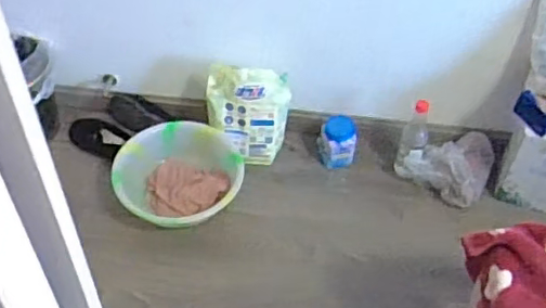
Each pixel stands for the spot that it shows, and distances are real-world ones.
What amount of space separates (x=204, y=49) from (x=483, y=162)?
851 mm

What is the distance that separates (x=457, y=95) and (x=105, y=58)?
993mm

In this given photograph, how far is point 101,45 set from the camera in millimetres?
1854

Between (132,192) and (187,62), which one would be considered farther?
(187,62)

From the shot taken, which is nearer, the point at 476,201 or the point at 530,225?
the point at 530,225

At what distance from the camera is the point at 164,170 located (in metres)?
1.751

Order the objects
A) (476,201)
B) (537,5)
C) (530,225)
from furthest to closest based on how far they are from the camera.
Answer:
1. (476,201)
2. (537,5)
3. (530,225)

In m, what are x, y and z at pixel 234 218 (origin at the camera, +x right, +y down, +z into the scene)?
(-0.100, 0.168, 1.697)

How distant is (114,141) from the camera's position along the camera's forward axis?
1.828 metres

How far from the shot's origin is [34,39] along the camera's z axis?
1768 mm

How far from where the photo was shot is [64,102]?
187.8 cm

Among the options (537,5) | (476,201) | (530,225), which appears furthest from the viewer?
(476,201)

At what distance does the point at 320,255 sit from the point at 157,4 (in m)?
0.838

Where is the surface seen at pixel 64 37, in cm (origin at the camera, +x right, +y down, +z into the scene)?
(-59.0, -32.9, 183.2)

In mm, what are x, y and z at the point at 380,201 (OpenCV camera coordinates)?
(303, 133, 1838)

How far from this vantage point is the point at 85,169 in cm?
180.6

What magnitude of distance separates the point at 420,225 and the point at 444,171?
162mm

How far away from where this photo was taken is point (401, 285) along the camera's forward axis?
164.4 cm

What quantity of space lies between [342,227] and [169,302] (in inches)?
23.86

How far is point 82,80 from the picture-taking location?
1872 mm

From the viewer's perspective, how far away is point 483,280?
44.78 inches

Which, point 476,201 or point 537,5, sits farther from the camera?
point 476,201

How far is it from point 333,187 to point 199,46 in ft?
1.826
